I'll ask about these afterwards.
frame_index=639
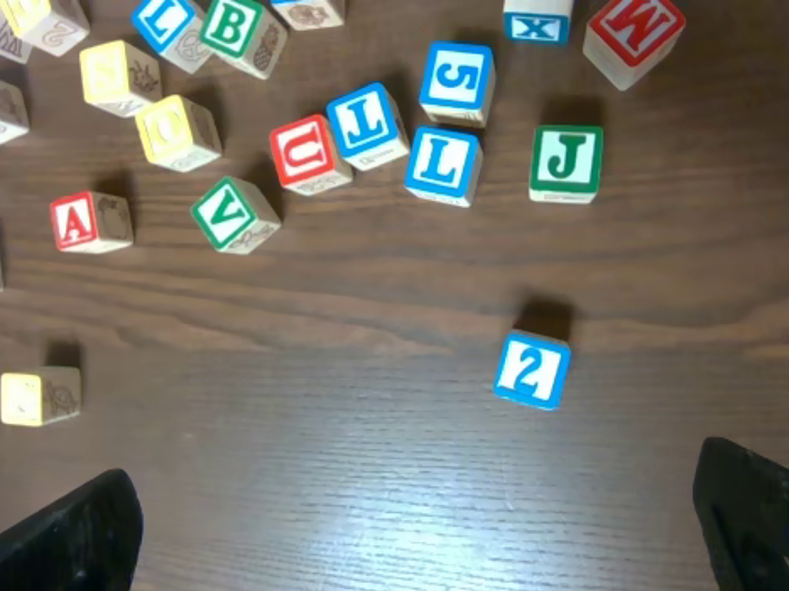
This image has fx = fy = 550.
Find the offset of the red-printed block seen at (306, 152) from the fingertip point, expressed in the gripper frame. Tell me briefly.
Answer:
Approximately 4.7cm left, 2.5cm up and 20.8cm forward.
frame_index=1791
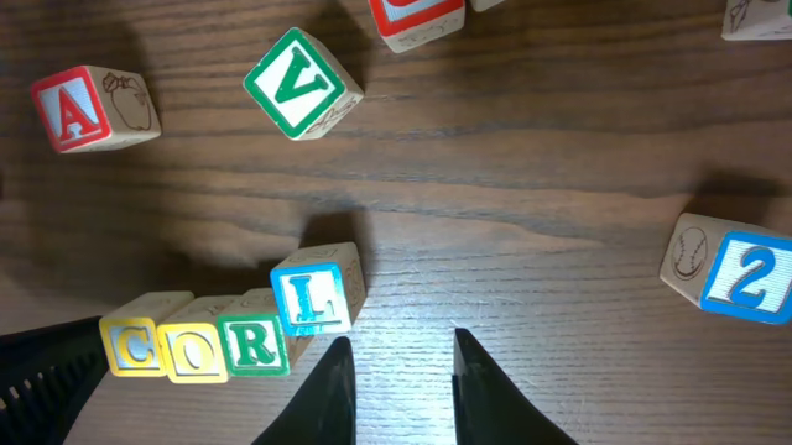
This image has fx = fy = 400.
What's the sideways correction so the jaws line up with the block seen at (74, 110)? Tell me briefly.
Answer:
Something like 12.9cm left.
